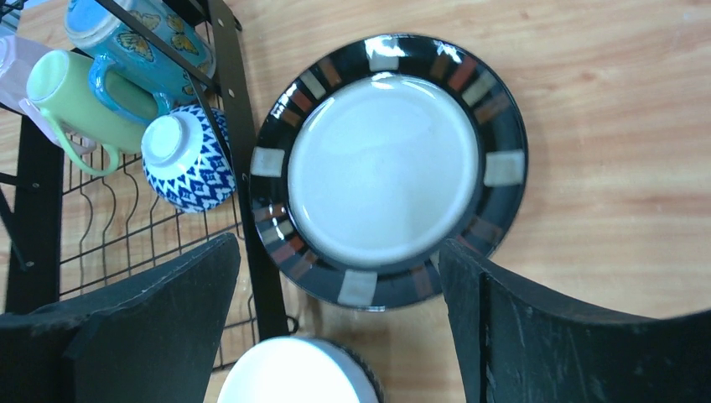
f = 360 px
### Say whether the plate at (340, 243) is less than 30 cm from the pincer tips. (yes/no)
Yes.

